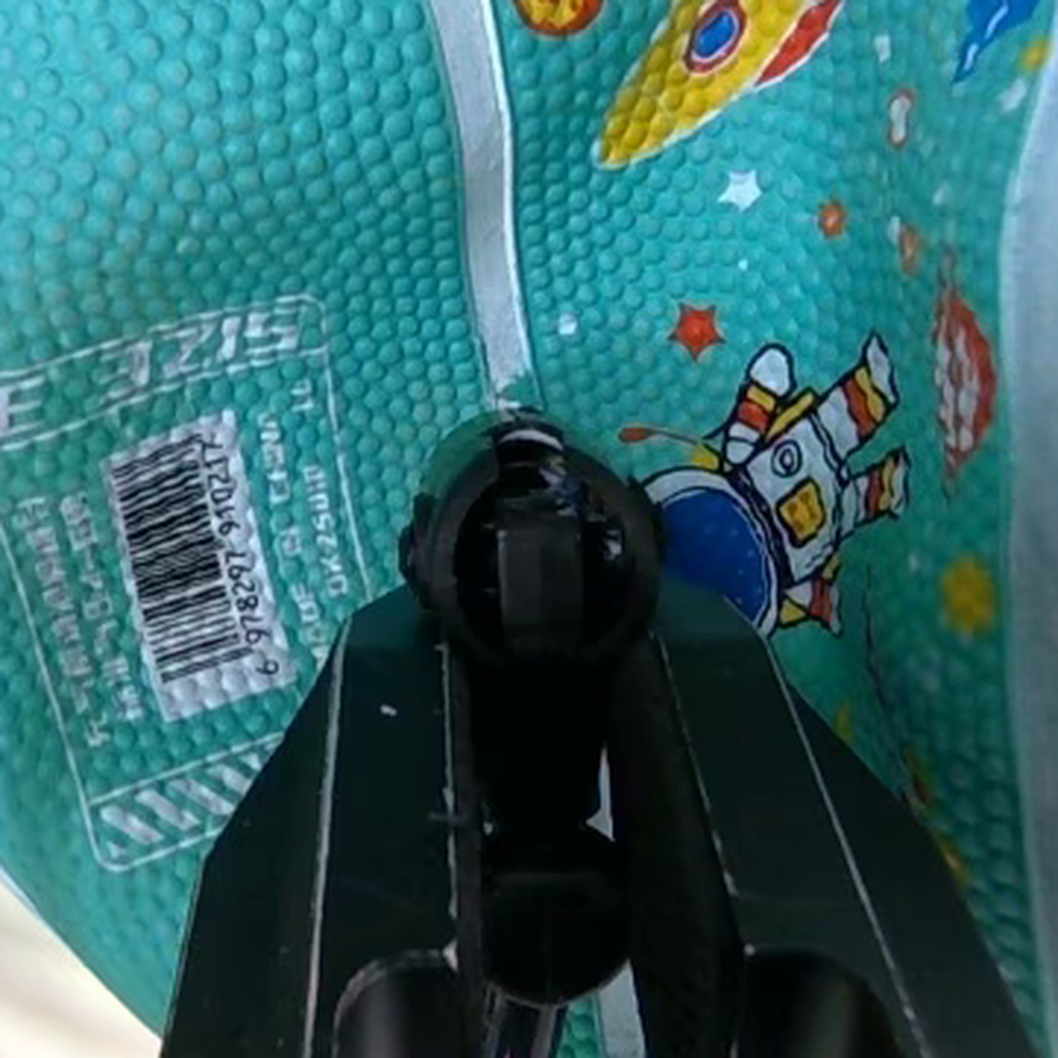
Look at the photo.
depth of the white barcode label at (206,616): 10.9 cm
the white barcode label at (206,616) width, estimated: 1.2 cm
the white barcode label at (206,616) len: 2.6 cm
